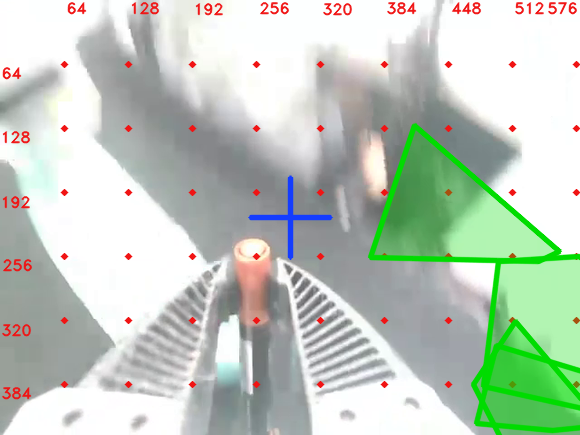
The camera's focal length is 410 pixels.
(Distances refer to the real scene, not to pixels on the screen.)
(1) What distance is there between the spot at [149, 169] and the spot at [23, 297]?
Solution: Roughly 0.234 m.
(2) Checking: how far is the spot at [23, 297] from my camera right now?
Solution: Roughly 0.353 m.
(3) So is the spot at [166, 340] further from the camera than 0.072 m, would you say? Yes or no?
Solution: Yes.
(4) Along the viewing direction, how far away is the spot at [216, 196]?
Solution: Roughly 0.547 m.
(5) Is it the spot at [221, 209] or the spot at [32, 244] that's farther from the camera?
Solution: The spot at [221, 209].
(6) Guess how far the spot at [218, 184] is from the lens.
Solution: Roughly 0.572 m.
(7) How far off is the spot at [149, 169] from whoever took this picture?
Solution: Roughly 0.543 m.
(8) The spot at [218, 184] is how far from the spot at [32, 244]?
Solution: Roughly 0.241 m.
